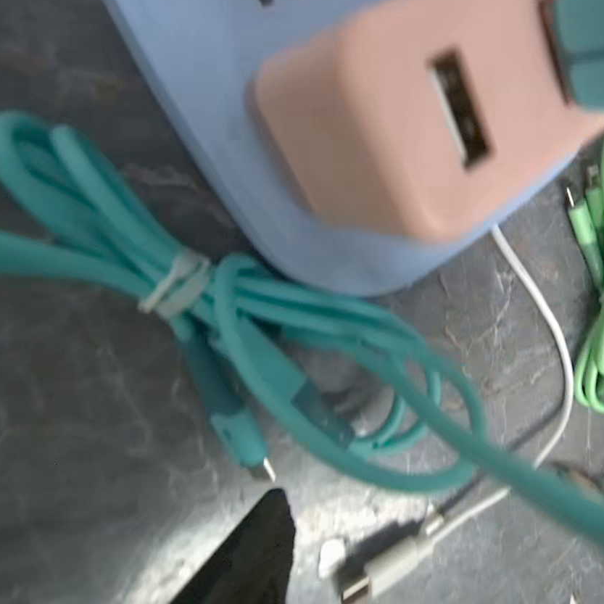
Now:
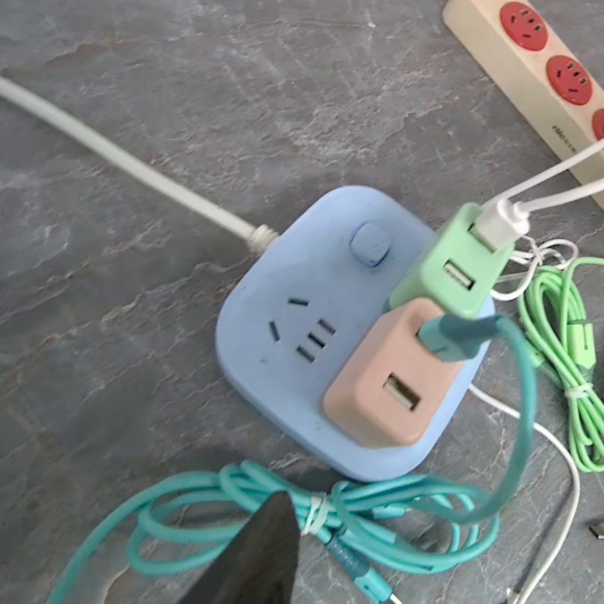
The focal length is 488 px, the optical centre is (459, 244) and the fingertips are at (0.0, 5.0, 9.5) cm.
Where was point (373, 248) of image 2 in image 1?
out of view
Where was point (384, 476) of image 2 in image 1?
[322, 283]
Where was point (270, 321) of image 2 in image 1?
out of view
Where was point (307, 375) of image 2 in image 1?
[245, 26]
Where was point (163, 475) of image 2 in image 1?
out of view
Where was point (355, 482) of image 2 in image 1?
[269, 269]
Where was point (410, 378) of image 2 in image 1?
[488, 89]
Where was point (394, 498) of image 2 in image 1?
[321, 323]
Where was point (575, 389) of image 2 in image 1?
out of view
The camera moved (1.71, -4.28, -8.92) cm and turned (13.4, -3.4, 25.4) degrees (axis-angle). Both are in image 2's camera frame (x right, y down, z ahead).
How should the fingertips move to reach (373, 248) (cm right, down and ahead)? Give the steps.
In image 1: out of view, so can't triangulate
Depth by eye ≈ 20.6 cm
Right of the camera = (x − centre x) × depth ÷ focal length = (373 − 459) × 20.6 ÷ 488 = -3.6 cm
Down from the camera = (y − centre y) × depth ÷ focal length = (248 − 244) × 20.6 ÷ 488 = 0.2 cm
From the fingertips = (right, down, depth) − fingertips = (-3.6, 0.2, 20.6) − (0.0, 5.0, 9.5) = (-3.6, -4.8, 11.1) cm
Between the fingers? no
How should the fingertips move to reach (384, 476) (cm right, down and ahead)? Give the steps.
In image 1: (322, 283)
Lens distortion: small, but non-square pixels can throw off triangulation
Depth by eye ≈ 18.1 cm
Right of the camera ≈ -2.8 cm
Down from the camera ≈ 8.1 cm
From the fingertips = (right, down, depth) − fingertips = (-2.8, 8.1, 18.1) − (0.0, 5.0, 9.5) = (-2.8, 3.1, 8.6) cm
Between the fingers? no
